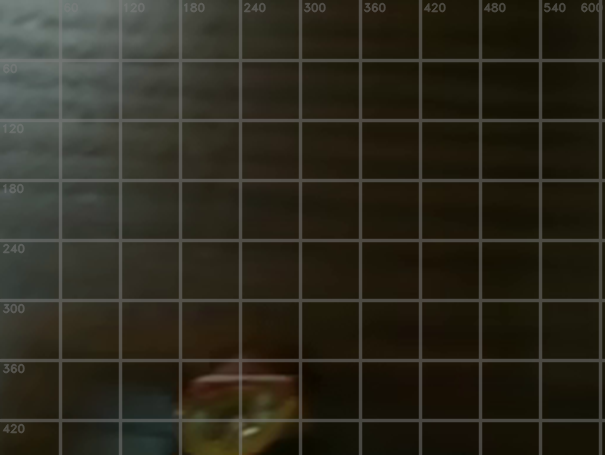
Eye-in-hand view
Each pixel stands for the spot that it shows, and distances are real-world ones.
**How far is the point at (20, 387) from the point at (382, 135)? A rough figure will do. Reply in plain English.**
57 millimetres or so.

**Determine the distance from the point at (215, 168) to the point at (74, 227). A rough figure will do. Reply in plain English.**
It comes to 19 millimetres.

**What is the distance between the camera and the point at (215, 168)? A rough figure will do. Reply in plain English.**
The depth is 93 millimetres.

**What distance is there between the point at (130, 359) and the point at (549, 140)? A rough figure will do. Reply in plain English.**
Looks like 58 millimetres.

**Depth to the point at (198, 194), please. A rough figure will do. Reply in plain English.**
About 94 millimetres from the camera.

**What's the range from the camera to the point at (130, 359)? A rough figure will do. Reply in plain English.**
Roughly 99 millimetres.

